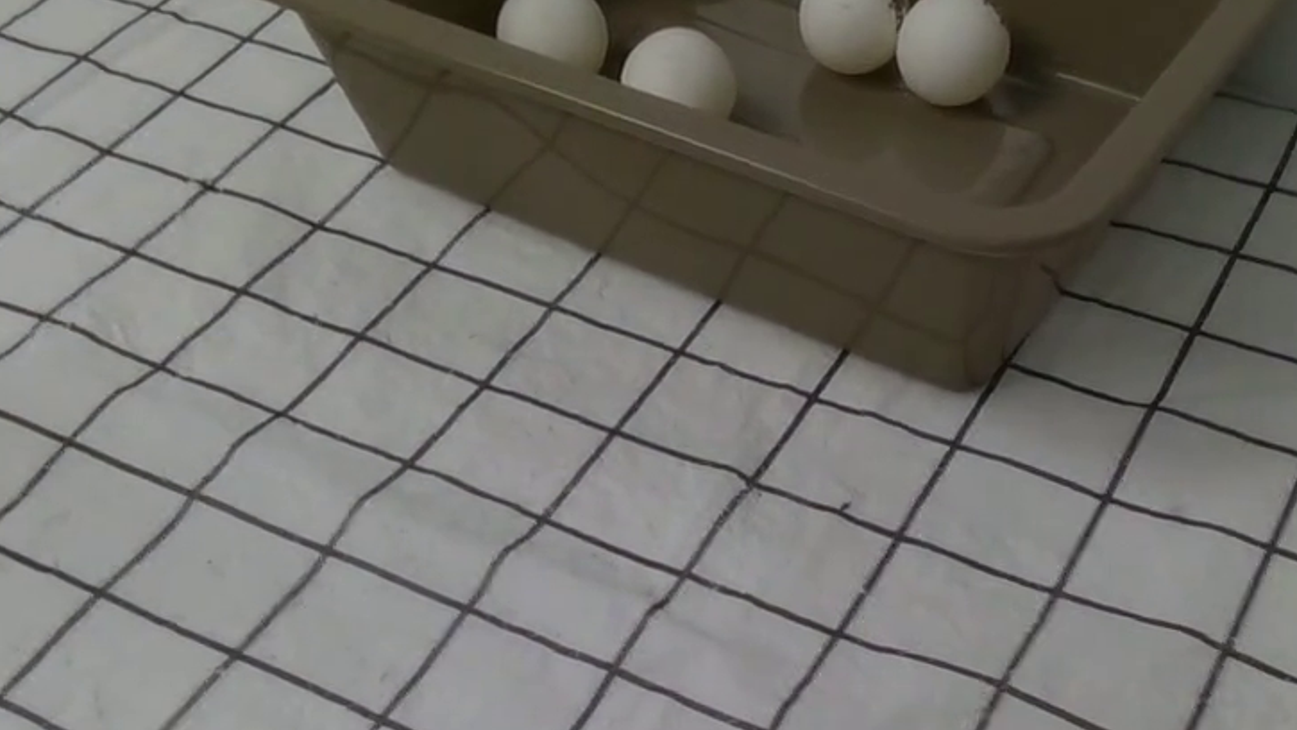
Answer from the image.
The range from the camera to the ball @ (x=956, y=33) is 581 mm.
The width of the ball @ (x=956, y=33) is 40 mm.
